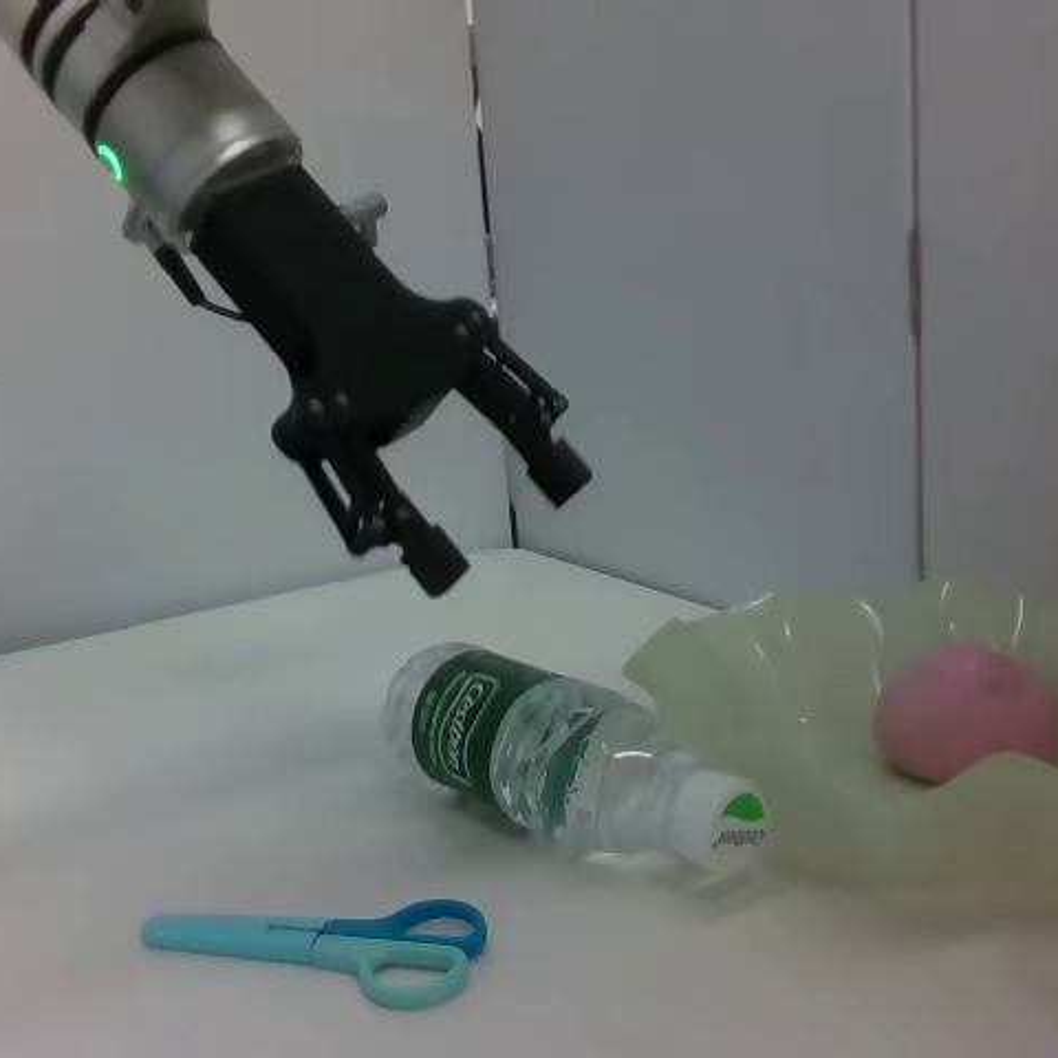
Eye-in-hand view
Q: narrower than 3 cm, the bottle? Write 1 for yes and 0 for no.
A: 0
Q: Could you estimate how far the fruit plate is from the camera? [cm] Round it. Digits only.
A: 58
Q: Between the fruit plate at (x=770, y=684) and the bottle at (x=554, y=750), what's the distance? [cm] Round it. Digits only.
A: 14
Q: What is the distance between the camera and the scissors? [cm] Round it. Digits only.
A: 44
